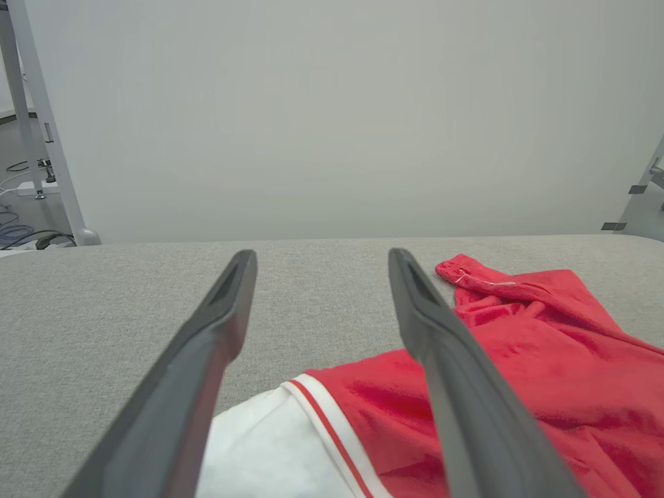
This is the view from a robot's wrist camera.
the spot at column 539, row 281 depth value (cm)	33
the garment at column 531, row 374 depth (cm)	24
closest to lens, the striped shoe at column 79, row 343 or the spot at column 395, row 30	not in view
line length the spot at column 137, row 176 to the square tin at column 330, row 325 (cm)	not in frame
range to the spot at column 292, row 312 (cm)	32
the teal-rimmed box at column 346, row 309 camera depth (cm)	teal-rimmed box not visible
